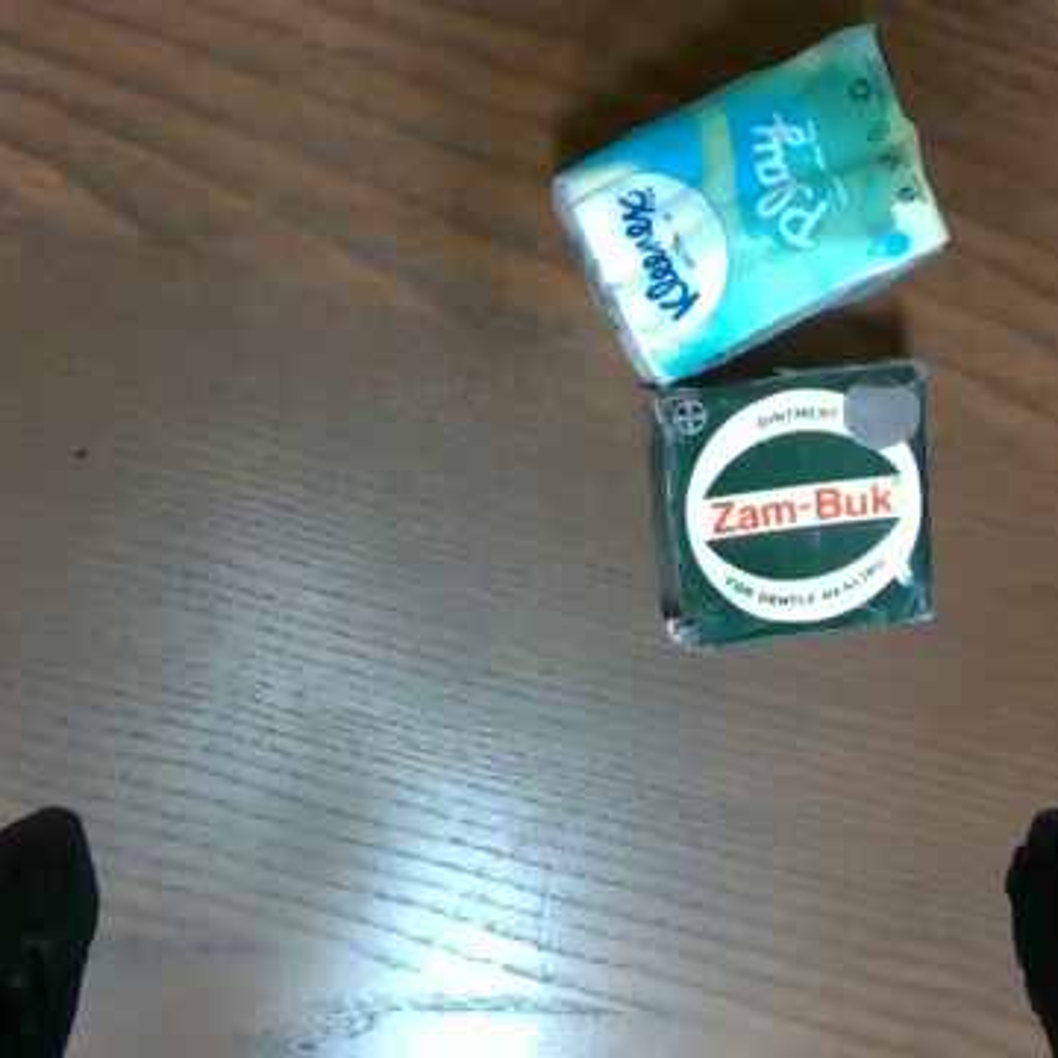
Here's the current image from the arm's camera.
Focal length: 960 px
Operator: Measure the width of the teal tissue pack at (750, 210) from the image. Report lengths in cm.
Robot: 5.0 cm
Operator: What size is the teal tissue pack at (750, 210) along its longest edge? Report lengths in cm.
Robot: 7.6 cm
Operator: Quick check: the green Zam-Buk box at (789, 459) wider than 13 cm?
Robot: No
